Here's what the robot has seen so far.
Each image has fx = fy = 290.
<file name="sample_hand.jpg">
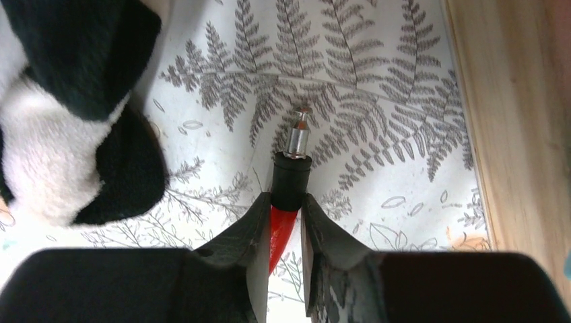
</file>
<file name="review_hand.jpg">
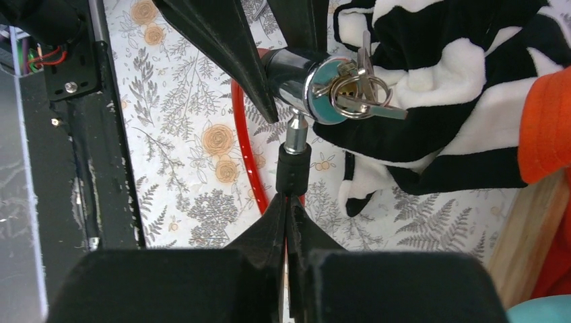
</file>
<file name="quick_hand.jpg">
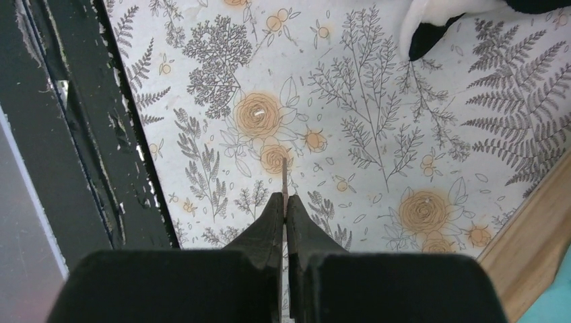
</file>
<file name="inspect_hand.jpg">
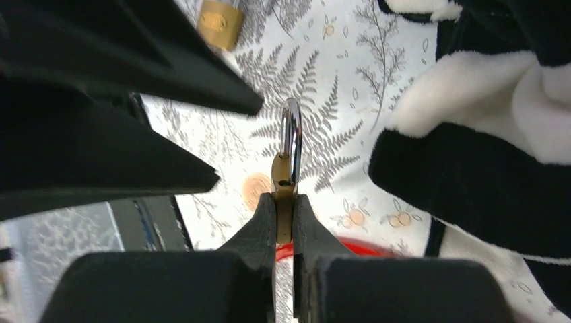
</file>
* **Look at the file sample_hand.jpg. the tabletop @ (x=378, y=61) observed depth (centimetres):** 13.0
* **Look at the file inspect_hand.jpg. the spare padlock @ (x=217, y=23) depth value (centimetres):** 27.6
